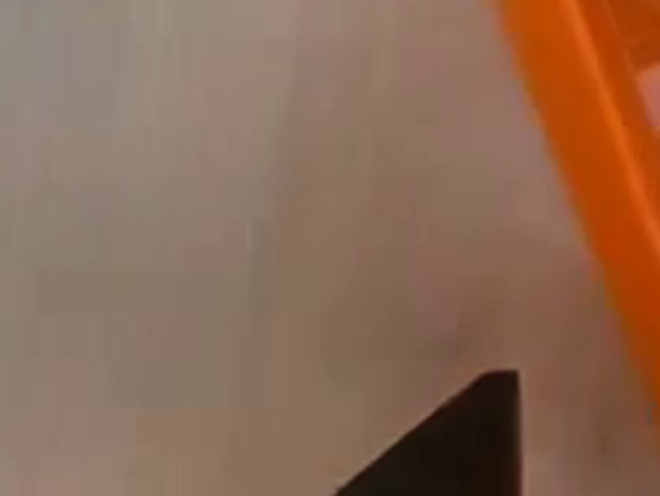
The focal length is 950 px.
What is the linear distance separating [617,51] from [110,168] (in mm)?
63

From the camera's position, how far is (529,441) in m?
0.123

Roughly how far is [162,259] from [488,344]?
0.041 m

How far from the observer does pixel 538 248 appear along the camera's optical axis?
11.9cm

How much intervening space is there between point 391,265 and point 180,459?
0.036 m

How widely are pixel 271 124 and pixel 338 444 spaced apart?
0.041 m

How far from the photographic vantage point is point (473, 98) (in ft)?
0.380

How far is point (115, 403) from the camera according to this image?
123mm

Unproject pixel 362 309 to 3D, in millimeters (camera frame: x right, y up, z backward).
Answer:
(4, -8, -121)

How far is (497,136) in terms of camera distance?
0.116m

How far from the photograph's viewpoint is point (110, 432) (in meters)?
0.124

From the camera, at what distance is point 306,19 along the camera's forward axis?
0.115 meters

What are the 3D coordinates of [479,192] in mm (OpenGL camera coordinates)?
(19, 7, -118)

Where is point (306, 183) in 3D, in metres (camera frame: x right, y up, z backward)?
(-0.002, 0.008, -0.118)

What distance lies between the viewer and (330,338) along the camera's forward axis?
121 millimetres

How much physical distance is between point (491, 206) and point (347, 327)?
0.92 inches

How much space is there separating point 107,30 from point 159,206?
0.020 meters

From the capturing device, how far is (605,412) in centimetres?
12.2
